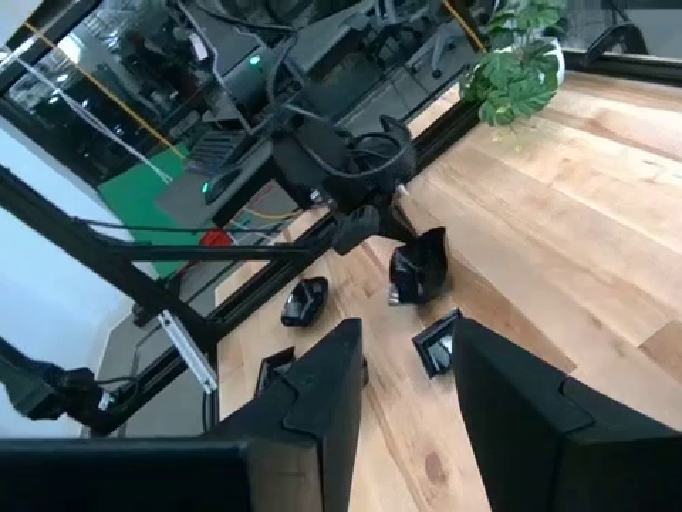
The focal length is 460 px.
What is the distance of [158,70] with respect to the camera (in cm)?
326.0

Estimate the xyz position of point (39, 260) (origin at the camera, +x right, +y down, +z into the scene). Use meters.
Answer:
(-2.114, 0.036, 3.353)

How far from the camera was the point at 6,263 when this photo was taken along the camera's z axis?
3251 millimetres

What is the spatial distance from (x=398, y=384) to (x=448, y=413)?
0.246ft

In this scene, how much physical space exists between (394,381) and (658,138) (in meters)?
0.397

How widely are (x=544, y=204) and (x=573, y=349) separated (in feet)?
0.670

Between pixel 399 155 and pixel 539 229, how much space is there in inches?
7.24

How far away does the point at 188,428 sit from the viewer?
700mm

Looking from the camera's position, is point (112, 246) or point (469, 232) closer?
point (469, 232)

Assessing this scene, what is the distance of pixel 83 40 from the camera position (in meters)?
3.101

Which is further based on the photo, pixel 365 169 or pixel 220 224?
pixel 220 224

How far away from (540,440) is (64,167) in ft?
12.895

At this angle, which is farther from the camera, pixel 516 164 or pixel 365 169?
pixel 516 164

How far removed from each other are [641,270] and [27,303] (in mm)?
3838

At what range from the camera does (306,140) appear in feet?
1.402

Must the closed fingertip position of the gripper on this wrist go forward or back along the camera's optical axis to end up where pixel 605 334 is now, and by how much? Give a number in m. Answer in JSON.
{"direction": "forward", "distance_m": 0.276}

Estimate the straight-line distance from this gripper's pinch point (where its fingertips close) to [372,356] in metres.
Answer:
0.455

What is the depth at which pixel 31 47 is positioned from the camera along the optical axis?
120.23 inches

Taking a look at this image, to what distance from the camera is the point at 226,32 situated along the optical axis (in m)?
0.503

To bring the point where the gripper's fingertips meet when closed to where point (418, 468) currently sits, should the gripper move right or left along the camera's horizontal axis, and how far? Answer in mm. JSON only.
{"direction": "right", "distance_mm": 54}

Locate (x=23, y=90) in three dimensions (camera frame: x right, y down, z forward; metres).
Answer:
(-2.089, -1.092, 3.151)

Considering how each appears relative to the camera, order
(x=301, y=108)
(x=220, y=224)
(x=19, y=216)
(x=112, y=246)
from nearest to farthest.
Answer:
(x=301, y=108) < (x=19, y=216) < (x=112, y=246) < (x=220, y=224)

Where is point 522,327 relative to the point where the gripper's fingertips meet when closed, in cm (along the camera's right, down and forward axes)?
(16.1, 5.2, 33.5)

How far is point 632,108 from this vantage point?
0.541 m

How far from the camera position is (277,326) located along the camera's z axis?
2.393ft

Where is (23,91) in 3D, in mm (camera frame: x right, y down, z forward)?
(-2092, -1084, 3154)

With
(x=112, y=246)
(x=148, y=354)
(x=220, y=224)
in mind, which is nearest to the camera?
(x=112, y=246)
